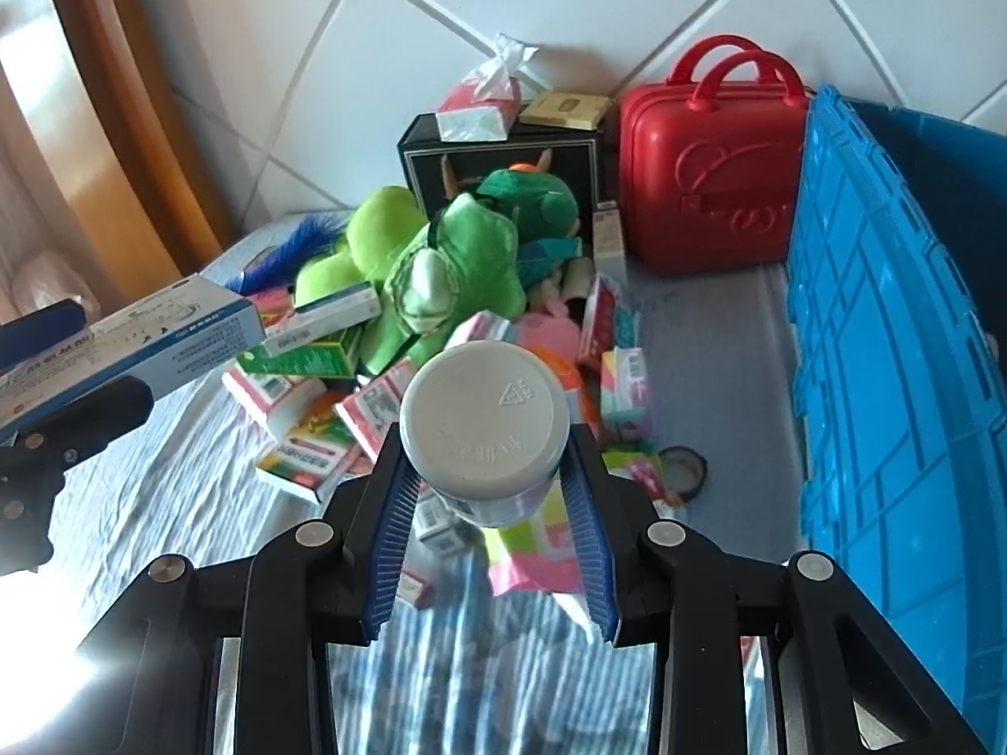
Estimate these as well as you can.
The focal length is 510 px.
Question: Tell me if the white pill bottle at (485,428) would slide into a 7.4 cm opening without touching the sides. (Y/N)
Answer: Y

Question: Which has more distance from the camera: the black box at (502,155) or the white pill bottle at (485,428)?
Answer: The black box is further away.

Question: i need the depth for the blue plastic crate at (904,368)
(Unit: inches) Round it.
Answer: 8 in from the camera.

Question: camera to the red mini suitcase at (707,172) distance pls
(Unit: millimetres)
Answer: Estimated at 523 mm.

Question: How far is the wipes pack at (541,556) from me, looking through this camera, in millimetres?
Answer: 328 mm from the camera.

